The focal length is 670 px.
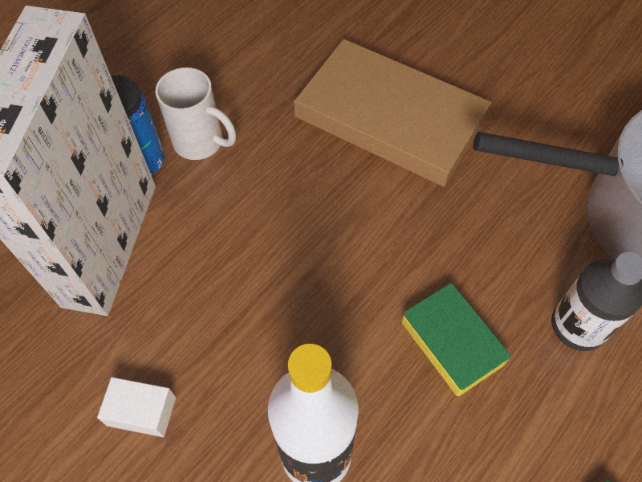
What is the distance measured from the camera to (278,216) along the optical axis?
870 mm

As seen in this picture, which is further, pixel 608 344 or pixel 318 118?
pixel 318 118

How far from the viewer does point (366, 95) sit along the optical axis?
92.1 cm

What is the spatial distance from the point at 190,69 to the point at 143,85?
6.12 inches

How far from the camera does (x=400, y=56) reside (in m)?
1.003

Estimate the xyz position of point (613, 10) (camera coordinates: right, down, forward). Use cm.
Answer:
(45.7, -35.9, 104.5)

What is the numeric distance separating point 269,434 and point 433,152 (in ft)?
1.348

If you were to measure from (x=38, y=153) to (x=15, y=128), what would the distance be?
0.104 ft

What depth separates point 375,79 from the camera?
0.935m

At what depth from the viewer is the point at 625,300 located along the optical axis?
0.675 m

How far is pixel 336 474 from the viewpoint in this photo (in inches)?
25.79

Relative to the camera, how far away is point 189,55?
3.305 ft

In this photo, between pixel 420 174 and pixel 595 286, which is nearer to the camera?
pixel 595 286

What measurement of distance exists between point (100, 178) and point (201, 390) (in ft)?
0.853

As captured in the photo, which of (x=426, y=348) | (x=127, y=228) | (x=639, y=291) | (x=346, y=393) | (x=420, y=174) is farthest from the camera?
(x=420, y=174)

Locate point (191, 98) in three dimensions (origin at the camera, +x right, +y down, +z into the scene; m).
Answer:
(-0.175, -0.193, 0.905)

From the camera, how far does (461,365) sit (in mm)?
739

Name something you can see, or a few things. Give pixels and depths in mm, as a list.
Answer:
- box (392,111): 908 mm
- bottle (313,418): 514 mm
